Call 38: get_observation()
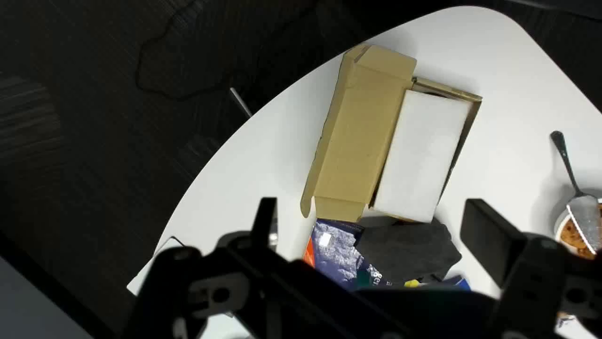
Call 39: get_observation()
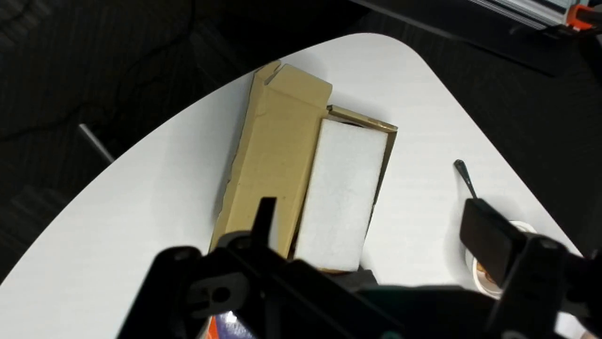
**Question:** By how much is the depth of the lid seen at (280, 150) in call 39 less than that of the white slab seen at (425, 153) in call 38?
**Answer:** 0.129 metres

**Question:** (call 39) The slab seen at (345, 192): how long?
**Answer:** 0.228 metres

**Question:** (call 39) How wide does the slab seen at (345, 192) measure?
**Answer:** 0.112 metres

